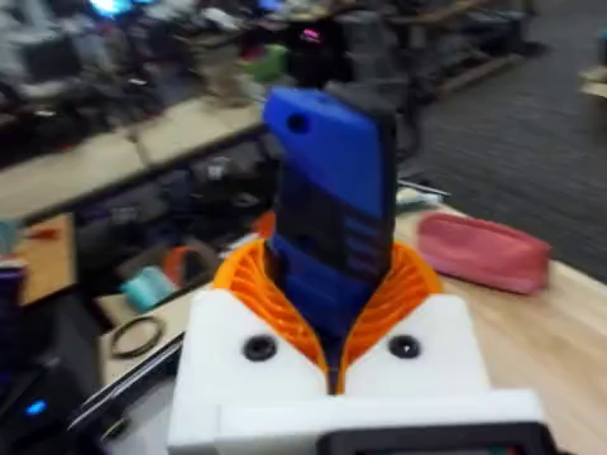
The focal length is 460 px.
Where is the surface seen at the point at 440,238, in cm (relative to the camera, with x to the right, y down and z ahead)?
(25.6, 2.0, 85.3)

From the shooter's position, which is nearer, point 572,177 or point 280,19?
point 572,177

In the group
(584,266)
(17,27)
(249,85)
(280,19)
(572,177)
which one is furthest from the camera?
(17,27)

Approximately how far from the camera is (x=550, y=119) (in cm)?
326.8

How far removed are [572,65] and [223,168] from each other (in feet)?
10.471

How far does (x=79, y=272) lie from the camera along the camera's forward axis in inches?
53.71

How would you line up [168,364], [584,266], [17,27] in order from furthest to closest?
[17,27] > [584,266] > [168,364]

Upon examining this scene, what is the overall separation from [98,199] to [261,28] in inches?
74.62

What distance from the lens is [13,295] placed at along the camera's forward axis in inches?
32.86

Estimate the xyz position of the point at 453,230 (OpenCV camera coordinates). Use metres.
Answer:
(0.274, 0.006, 0.837)

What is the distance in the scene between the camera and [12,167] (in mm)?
2596

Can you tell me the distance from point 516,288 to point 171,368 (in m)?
0.587

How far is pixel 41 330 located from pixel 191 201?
218.1 cm

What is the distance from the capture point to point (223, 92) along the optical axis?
3.025 metres

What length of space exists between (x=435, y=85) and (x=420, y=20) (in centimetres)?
62.4

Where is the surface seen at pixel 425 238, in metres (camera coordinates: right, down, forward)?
(0.234, 0.021, 0.879)

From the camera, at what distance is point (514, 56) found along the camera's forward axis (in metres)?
4.400

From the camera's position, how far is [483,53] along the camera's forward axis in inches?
166.00

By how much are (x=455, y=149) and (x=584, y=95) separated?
3.937ft

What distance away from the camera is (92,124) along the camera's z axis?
3.383m

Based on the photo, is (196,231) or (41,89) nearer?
(196,231)

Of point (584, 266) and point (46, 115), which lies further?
point (46, 115)

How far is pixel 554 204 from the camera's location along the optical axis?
241.0 cm
